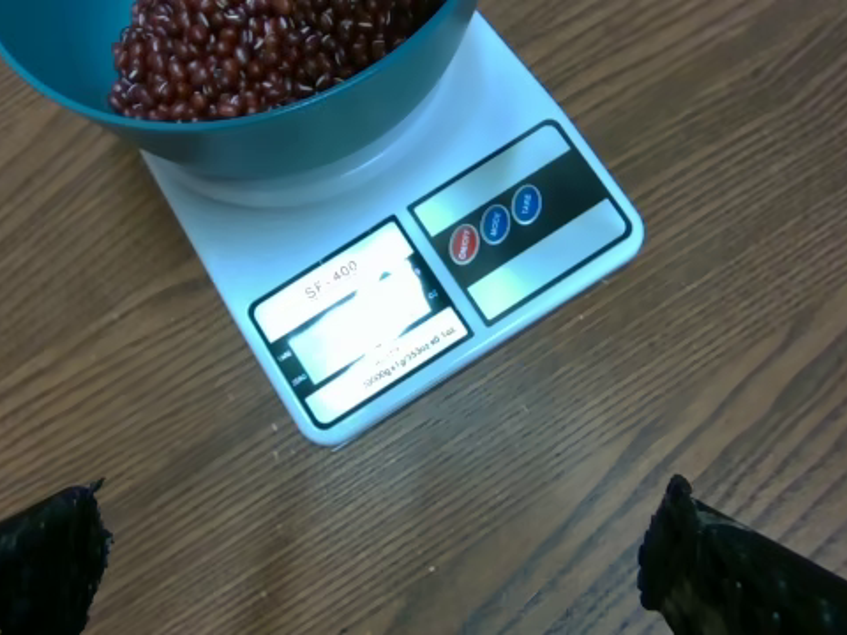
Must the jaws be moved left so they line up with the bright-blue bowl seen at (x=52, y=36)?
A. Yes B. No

A.

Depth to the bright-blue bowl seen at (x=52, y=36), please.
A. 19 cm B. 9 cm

A.

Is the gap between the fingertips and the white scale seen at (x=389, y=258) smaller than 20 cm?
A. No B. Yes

B.

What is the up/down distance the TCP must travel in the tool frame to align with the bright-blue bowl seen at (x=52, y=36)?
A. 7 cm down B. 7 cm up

B.

